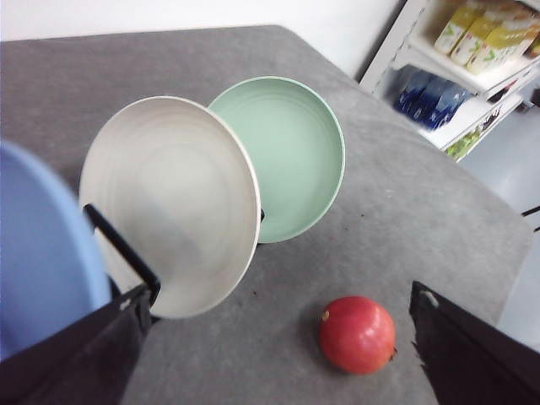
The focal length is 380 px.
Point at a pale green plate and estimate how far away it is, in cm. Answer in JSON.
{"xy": [285, 126], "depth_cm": 49.2}
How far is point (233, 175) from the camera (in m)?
0.36
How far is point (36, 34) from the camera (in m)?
0.62
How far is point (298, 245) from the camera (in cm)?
53.7
